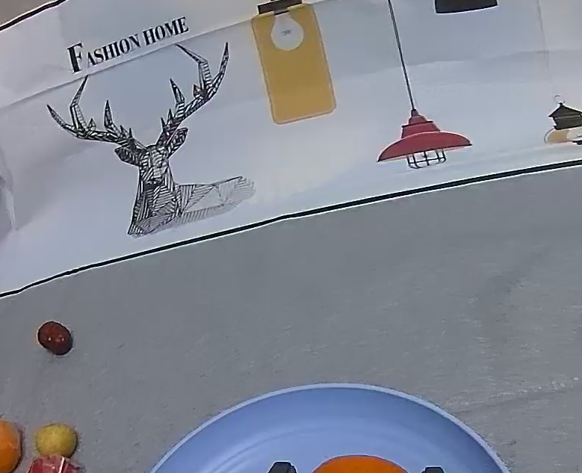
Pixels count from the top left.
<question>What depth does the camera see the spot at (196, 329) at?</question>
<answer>approximately 382 millimeters</answer>
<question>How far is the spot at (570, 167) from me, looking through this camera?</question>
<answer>approximately 408 millimeters</answer>
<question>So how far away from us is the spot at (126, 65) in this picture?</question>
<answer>approximately 537 millimeters</answer>
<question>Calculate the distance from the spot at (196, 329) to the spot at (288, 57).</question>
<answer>approximately 276 millimeters</answer>
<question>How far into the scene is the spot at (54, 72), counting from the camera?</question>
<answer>approximately 533 millimeters</answer>
